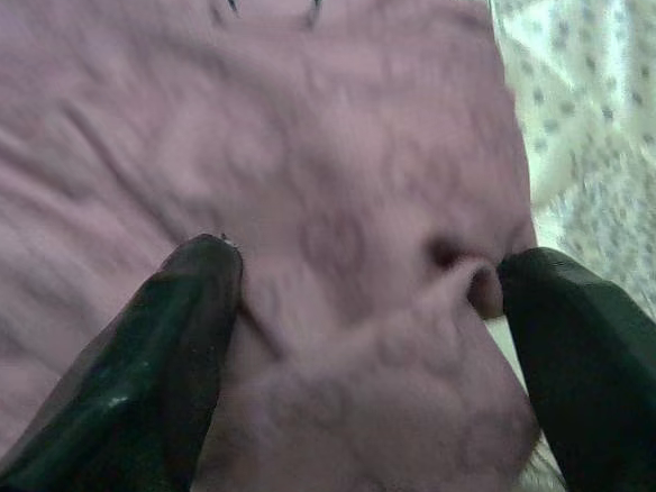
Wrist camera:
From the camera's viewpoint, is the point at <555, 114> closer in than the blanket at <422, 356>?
no
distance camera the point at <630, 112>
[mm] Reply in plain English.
Along the camera's viewing axis, the point at <630, 112> is 213 millimetres out.
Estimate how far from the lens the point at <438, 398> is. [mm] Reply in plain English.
The camera sees the point at <438, 398> at a depth of 78 millimetres.
